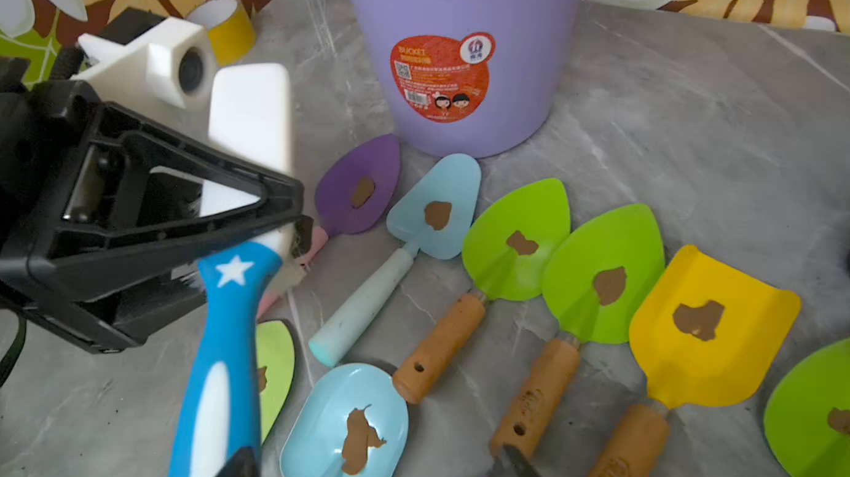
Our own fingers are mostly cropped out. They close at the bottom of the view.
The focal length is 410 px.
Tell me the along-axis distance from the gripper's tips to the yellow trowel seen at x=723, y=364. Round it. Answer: about 5 inches
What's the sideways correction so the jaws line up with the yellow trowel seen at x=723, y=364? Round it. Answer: right by 8 inches
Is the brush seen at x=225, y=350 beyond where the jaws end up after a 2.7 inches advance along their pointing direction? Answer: no
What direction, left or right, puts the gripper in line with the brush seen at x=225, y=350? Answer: left
